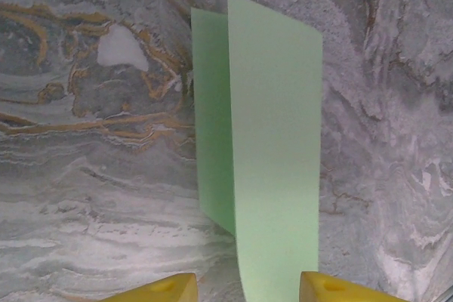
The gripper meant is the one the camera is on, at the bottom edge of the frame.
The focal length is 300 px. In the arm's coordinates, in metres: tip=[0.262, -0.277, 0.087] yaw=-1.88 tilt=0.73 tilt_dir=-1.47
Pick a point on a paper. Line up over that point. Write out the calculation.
Paper: at (275, 51)
Going straight down, the gripper lands at: (154, 226)
Gap right in the image ≈ 0.050 m
Gap up in the image ≈ 0.084 m
Image right, in the arm's axes = (cos(yaw), sin(yaw)) = (cos(-1.88), sin(-1.88)) = (-0.304, -0.953)
Image up, in the arm's axes = (-sin(yaw), cos(yaw)) = (0.953, -0.304)
Move = gap right × image right + gap up × image up = 0.050 × (-0.304, -0.953) + 0.084 × (0.953, -0.304) = (0.065, -0.073) m
Target = tip + move = (0.262, -0.277) + (0.065, -0.073) = (0.327, -0.350) m
Length of the move = √(0.065² + (-0.073)²) = 0.098 m
Lined up to begin with (within 0.02 m)? 0.098 ≥ 0.02, so no
